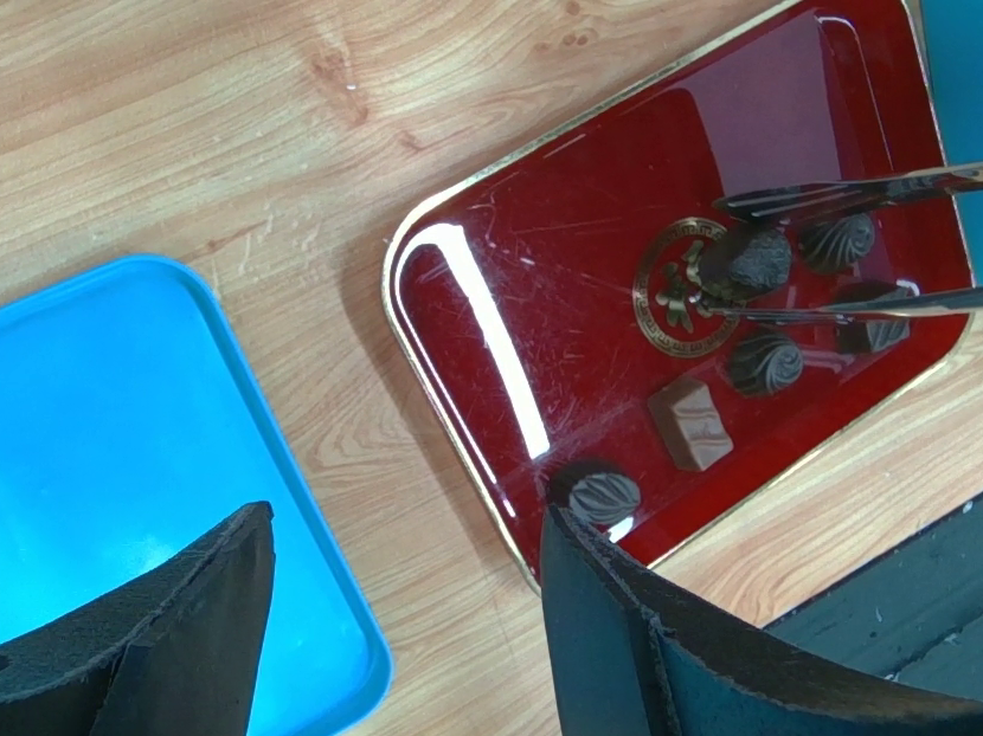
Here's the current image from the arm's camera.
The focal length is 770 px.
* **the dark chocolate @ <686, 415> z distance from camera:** 30.4 centimetres
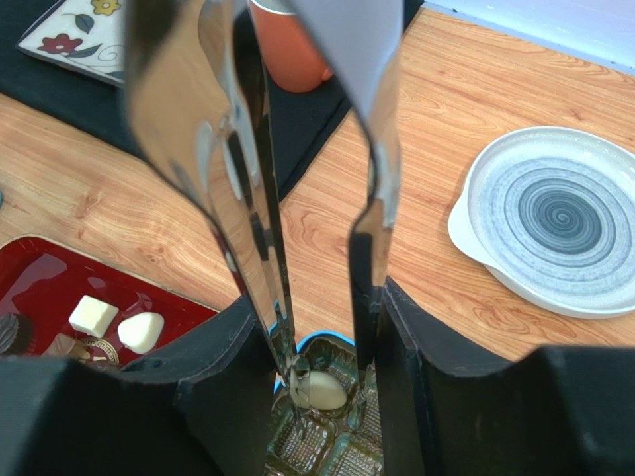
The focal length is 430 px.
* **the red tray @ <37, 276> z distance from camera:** 36.3 centimetres
